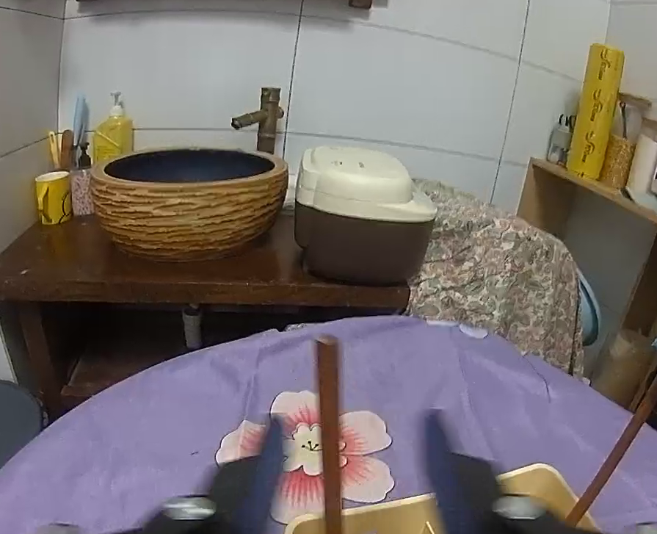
Q1. Range to the point at 624,195?
(a) 34 inches (b) 22 inches (c) 14 inches (d) 52 inches
A1. a

Q2. Range to the point at 487,187?
(a) 17 inches (b) 48 inches (c) 29 inches
A2. b

Q3. Range to the point at 139,275?
(a) 27 inches (b) 16 inches
A3. a

